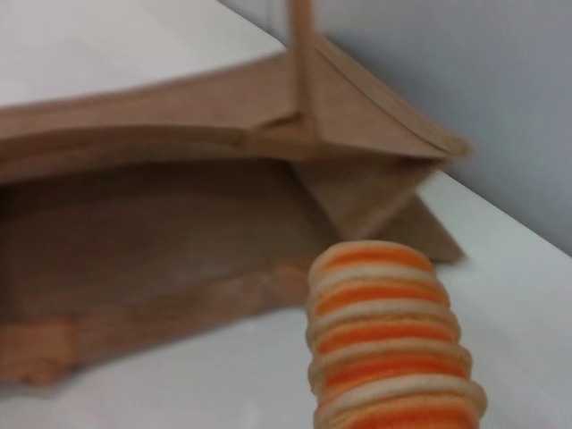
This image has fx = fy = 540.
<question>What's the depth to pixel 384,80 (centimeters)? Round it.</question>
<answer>47 centimeters</answer>
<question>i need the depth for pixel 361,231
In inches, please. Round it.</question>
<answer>14 inches</answer>
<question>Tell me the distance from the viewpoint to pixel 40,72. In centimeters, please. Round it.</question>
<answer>53 centimeters</answer>
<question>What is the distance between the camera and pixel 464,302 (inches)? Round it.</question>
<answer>13 inches</answer>
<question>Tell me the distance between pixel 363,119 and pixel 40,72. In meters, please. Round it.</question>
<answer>0.33 meters</answer>
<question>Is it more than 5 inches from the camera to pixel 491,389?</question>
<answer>Yes</answer>
